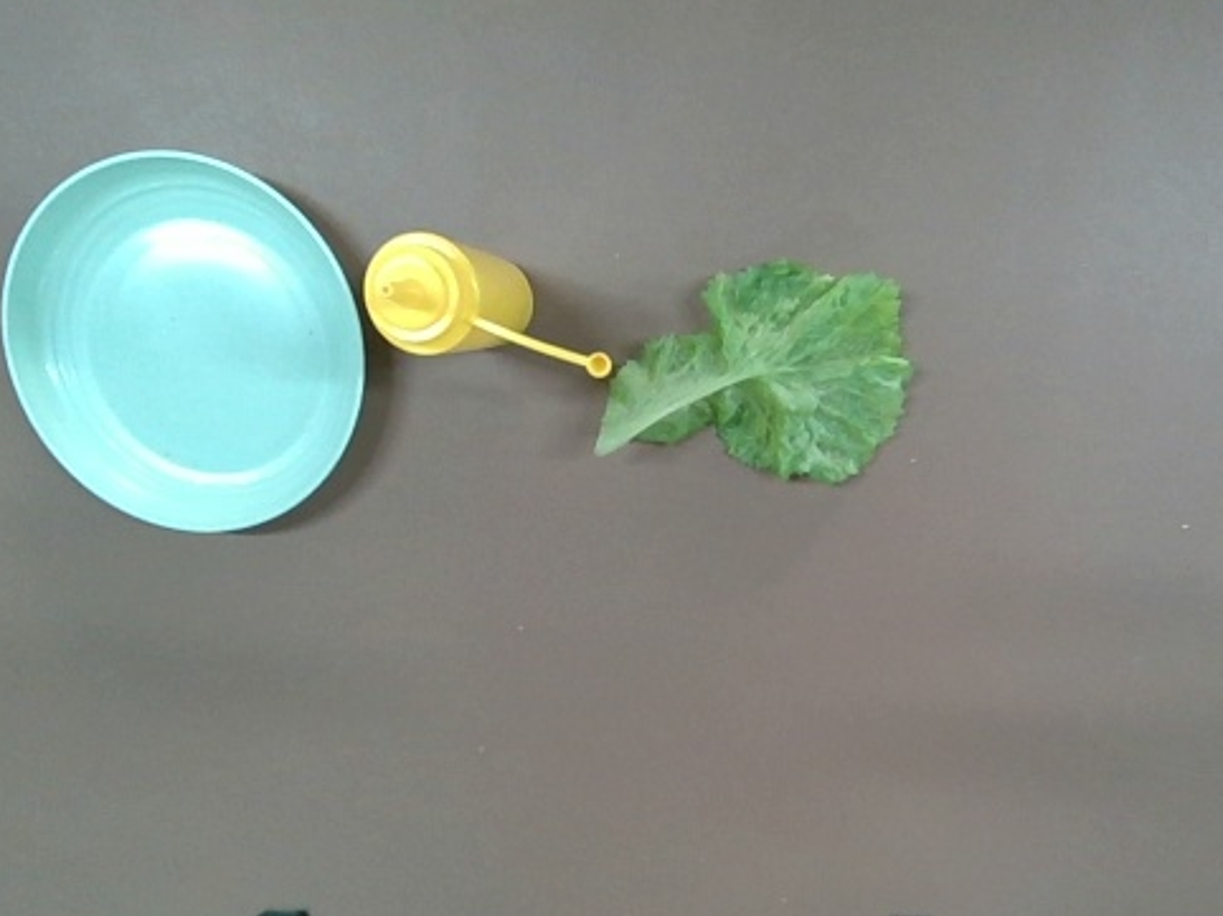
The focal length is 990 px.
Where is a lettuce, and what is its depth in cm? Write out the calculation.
Pixel: (775, 376)
Endpoints: (642, 350), (906, 386)
Size in pixels = √((906 - 642)² + (386 - 350)²) = 266 px
Physical size ≈ 14.2 cm
Distance from the camera = focal length × physical size / size in pixels = 990 × 14.2 / 266 = 52.8 cm
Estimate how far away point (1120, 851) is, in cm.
59.8
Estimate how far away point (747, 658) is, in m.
0.578
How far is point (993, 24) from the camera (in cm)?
48.5
